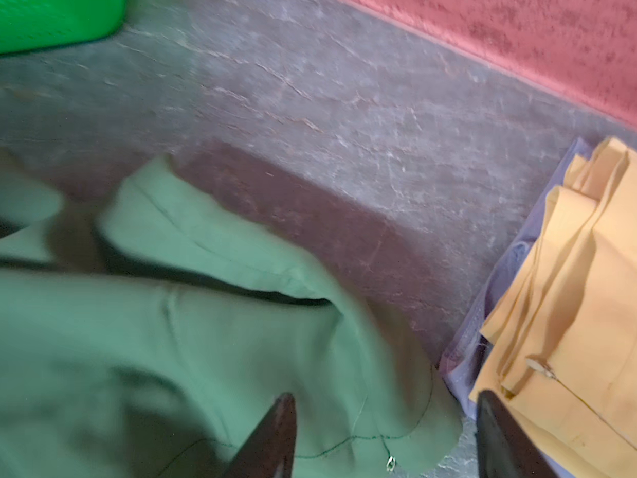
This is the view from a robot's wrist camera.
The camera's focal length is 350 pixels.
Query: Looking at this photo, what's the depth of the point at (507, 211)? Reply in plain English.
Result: Around 26.9 cm.
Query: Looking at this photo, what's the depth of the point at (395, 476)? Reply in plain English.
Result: Around 21.5 cm.
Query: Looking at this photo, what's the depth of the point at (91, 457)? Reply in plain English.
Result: Around 17.6 cm.
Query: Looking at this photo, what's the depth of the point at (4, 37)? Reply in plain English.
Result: Around 33.9 cm.
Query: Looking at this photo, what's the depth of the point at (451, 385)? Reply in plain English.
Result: Around 21.5 cm.
